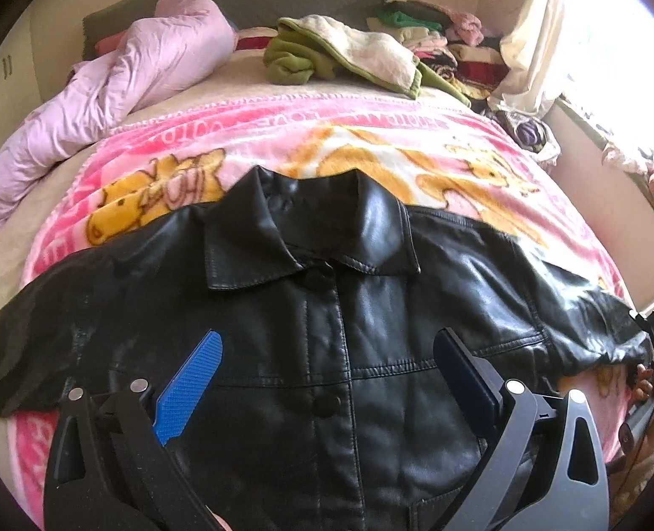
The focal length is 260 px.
[request] What's the depth to the pink cartoon-print blanket @ (369, 131)?
[A] 0.79 m
[B] 0.41 m
[reply] [B]
[request] What distance is there between the pink cartoon-print blanket @ (369, 131) and the black leather jacket @ (369, 321)?
[A] 0.35 m
[B] 0.06 m
[C] 0.19 m
[D] 0.10 m
[reply] [A]
[request] Find the distance between the black leather jacket @ (369, 321) and the camera.
[A] 0.10 m
[B] 0.20 m
[C] 0.05 m
[D] 0.43 m
[reply] [B]
[request] Less than 0.1 m between the lens and pixel (421, 345)?
[A] No
[B] Yes
[reply] [A]
[request] depth check: pixel (328, 218) beyond pixel (348, 51)?
[A] No
[B] Yes
[reply] [A]
[request] How far does pixel (429, 375) lie from the point of view of this shot?
[A] 0.12 m
[B] 0.29 m
[C] 0.18 m
[D] 0.07 m
[reply] [C]
[request] Report the depth value at pixel (534, 327).
[A] 0.19 m
[B] 1.64 m
[C] 0.39 m
[D] 0.80 m
[reply] [A]
[request] From the camera, how far is pixel (318, 257)?
[A] 0.22 m
[B] 0.37 m
[reply] [A]
